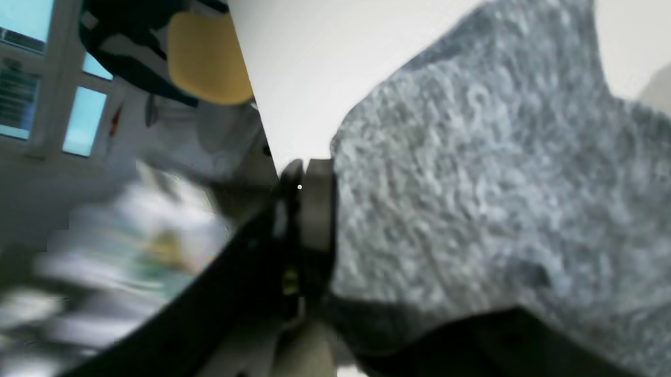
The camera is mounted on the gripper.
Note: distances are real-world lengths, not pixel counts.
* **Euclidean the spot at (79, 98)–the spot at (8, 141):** 0.4 meters
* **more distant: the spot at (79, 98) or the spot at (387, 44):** The spot at (79, 98)
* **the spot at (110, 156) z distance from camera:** 2.1 meters
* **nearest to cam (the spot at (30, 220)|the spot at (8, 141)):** The spot at (8, 141)
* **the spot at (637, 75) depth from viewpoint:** 0.2 meters
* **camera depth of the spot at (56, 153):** 2.0 meters
